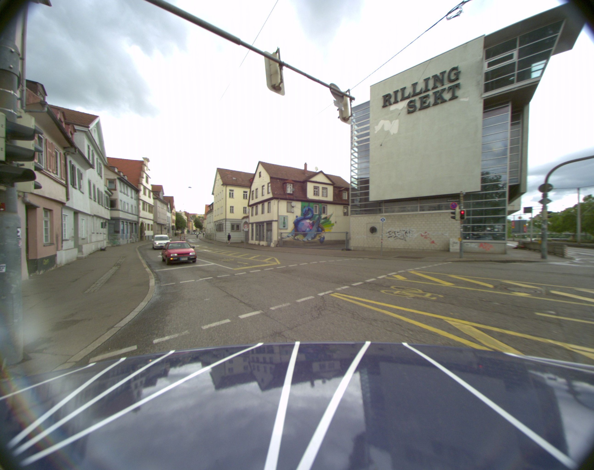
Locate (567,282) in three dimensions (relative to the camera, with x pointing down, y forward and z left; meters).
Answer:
(1.45, 6.72, -8.68)

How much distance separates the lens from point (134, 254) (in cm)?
1988

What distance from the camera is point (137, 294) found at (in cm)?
658

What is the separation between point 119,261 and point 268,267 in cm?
1237

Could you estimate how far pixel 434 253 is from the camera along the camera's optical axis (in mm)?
16659

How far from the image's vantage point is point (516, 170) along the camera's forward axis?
16.0m

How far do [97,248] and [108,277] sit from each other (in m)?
16.5

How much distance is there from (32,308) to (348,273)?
31.2ft

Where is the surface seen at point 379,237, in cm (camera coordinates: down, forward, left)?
(3, 2041, -794)

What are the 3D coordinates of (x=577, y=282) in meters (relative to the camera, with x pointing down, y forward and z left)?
(1.44, 6.71, -8.97)

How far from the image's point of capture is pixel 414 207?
1840cm

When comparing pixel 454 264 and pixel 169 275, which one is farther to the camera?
pixel 454 264

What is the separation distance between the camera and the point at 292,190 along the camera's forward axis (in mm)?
31737

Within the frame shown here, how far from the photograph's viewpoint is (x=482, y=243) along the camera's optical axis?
15.6 metres

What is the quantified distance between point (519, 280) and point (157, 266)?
17513 millimetres

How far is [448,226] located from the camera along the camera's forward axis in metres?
16.9

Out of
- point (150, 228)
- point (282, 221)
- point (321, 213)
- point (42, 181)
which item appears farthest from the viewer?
point (150, 228)

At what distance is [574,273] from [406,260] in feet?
22.1

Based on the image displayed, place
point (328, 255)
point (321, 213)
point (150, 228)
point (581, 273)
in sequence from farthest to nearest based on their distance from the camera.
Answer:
point (150, 228)
point (321, 213)
point (328, 255)
point (581, 273)

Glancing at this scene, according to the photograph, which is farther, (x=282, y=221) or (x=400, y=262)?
(x=282, y=221)

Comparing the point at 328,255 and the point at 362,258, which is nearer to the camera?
the point at 362,258

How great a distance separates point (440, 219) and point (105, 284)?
21.5 m

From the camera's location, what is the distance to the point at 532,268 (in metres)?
10.0
